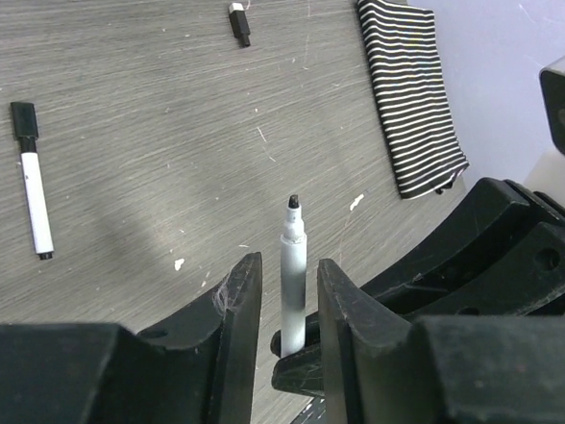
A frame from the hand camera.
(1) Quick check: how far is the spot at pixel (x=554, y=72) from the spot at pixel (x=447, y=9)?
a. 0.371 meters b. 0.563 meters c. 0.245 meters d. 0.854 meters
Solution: b
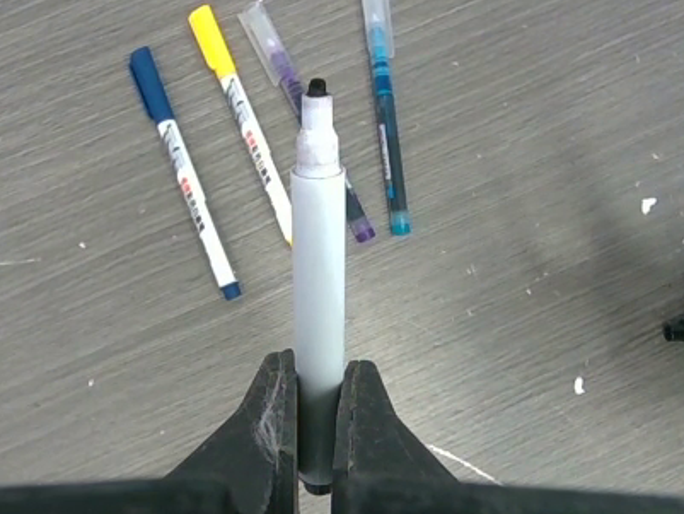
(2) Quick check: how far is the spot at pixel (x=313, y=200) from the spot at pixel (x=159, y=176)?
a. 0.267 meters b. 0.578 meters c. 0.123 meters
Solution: a
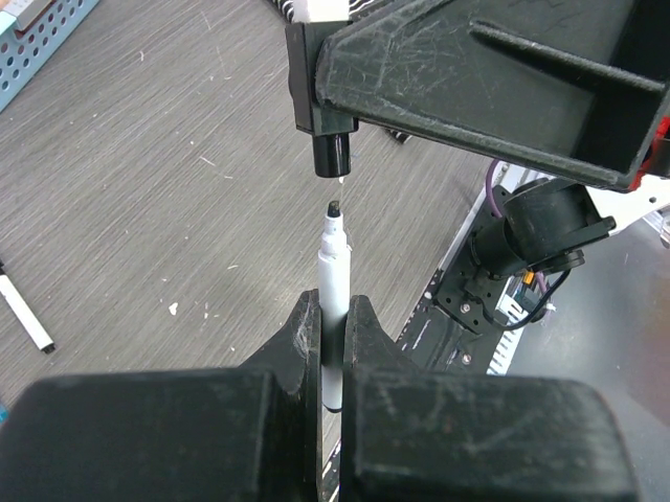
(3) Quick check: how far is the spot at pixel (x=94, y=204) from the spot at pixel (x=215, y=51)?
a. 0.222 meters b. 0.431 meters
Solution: a
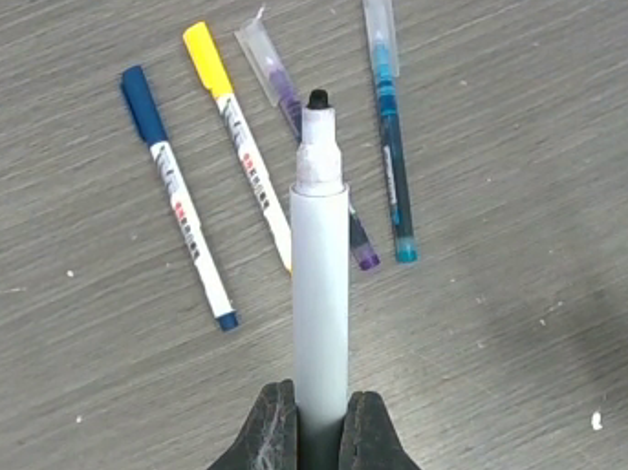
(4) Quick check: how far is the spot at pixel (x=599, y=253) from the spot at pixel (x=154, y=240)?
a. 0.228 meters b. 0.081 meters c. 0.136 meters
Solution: a
